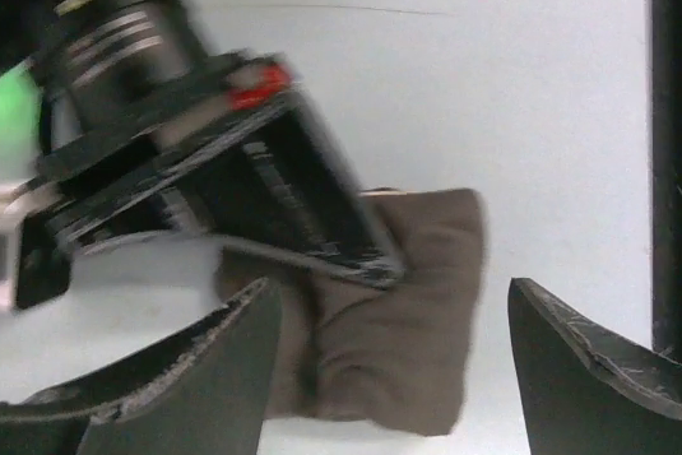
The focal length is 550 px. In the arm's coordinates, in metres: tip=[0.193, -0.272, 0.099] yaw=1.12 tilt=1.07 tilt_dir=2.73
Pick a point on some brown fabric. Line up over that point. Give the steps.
Brown fabric: pixel (371, 354)
Where the gripper would land: (408, 307)
Error right in the image ~ -0.015 m
Error up in the image ~ -0.017 m
Image right, in the arm's axes = (cos(yaw), sin(yaw)) = (cos(1.12), sin(1.12)) = (0.436, 0.900)
Image up, in the arm's axes = (-sin(yaw), cos(yaw)) = (-0.900, 0.436)
Move = error right * image right + error up * image up = -0.015 * (0.436, 0.900) + (-0.017) * (-0.900, 0.436) = (0.009, -0.021) m
New position = tip + move = (0.193, -0.272) + (0.009, -0.021) = (0.202, -0.293) m
Distance to move = sqrt(0.009**2 + (-0.021)**2) = 0.023 m
Lined up before moving (within 0.02 m)? 0.023 >= 0.02, so no
